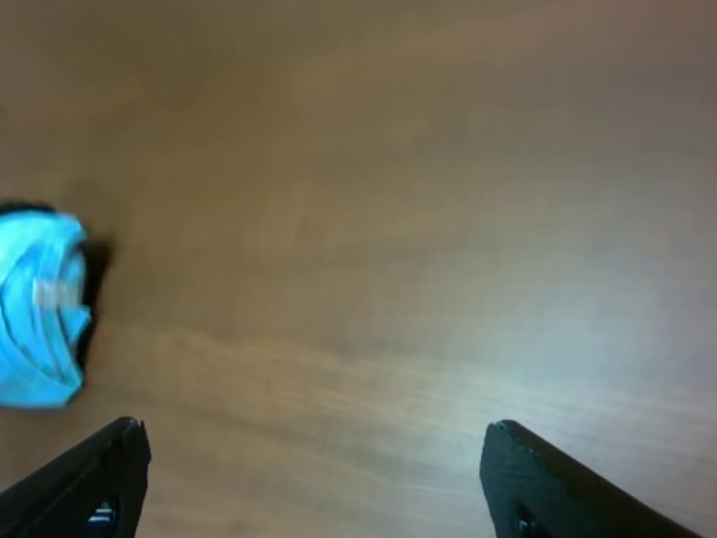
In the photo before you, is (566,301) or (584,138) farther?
(584,138)

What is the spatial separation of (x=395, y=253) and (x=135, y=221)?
1.192ft

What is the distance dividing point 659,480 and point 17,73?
3.194ft

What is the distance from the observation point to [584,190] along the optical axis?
1.349 feet

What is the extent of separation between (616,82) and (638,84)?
1.7 centimetres

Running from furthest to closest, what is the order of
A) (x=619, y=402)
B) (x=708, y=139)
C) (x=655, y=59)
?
1. (x=655, y=59)
2. (x=708, y=139)
3. (x=619, y=402)

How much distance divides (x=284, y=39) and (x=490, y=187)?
1.116 ft

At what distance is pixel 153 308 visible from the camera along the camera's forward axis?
21.60 inches

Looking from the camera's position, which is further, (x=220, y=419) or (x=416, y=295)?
(x=220, y=419)

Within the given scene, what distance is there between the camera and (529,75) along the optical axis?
0.463m

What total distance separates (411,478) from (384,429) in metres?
0.043

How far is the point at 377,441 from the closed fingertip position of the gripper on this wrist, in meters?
0.333

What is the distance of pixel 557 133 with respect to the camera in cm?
43.5

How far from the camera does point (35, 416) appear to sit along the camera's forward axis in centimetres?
56.9

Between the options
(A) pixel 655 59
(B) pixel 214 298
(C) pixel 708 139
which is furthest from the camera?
(B) pixel 214 298

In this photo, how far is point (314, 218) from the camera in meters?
0.503

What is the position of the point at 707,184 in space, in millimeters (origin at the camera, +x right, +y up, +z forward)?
(256, 62, 380)

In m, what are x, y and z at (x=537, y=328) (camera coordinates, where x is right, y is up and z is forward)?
(0.138, -0.046, 0.391)

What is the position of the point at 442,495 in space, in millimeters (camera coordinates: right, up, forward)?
(64, -173, 377)

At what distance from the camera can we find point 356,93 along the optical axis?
1.757 ft

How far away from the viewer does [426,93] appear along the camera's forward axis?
0.500 meters

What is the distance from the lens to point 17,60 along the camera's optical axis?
702mm

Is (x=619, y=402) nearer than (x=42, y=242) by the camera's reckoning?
Yes

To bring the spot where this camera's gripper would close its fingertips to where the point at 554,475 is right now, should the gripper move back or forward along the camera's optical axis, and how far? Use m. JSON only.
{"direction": "back", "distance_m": 0.023}

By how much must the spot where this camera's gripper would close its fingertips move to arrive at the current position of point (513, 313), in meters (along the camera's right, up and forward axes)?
(0.132, -0.001, 0.307)

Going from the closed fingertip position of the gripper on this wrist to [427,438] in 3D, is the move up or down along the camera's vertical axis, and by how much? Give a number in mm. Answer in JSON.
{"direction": "down", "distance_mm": 101}

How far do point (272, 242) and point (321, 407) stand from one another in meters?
0.181
